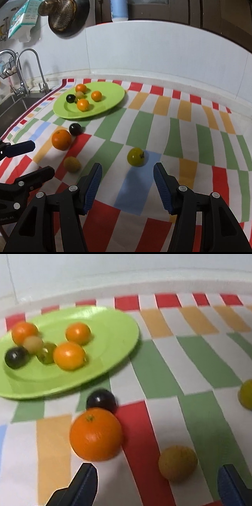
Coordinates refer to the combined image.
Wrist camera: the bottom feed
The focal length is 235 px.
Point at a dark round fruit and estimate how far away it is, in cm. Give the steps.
Position in the image: (102, 400)
Opposite edges: (87, 397), (118, 402)
Apparent size = √((118 − 87)² + (402 − 397)²) = 31 px
Physical size ≈ 2.7 cm
Depth = focal length × physical size / apparent size = 235 × 2.7 / 31 = 20.5 cm
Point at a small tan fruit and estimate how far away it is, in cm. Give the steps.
Position in the image: (178, 462)
Opposite edges: (158, 464), (198, 464)
Apparent size = 198 − 158 = 40 px
Physical size ≈ 2.8 cm
Depth = focal length × physical size / apparent size = 235 × 2.8 / 40 = 16.4 cm
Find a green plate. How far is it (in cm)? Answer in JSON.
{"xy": [118, 343], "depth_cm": 27.3}
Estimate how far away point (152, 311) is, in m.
0.374
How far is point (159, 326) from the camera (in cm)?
33.2
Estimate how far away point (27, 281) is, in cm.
32.5
